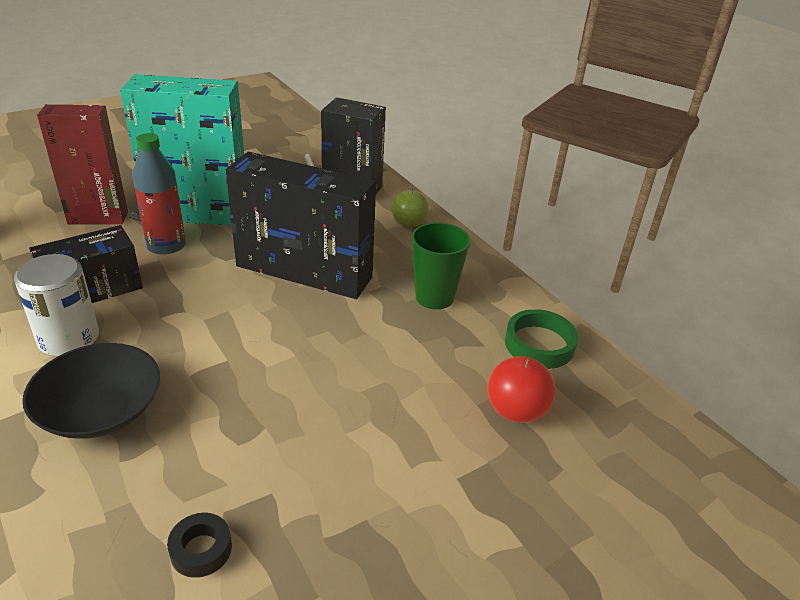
Input: Between the spot at (258,144) and the bottle @ (157,197), what's closest to the camera?
Output: the bottle @ (157,197)
Input: Between the spot at (119,312) and the box @ (353,139), what's closest to the camera?
Output: the spot at (119,312)
Input: Between the can @ (57,303) and the spot at (365,251), what's closest to the camera?
Output: the can @ (57,303)
Input: Between the spot at (781,300) and the spot at (203,132), what's closest to the camera?
Output: the spot at (203,132)
Input: Between the spot at (90,65) and the spot at (695,266), what's closest to the camera?
Output: the spot at (695,266)
Input: how far away is the bottle @ (157,197) from the can @ (57,303)
(in mm) A rough figure will do.
Output: 240 millimetres
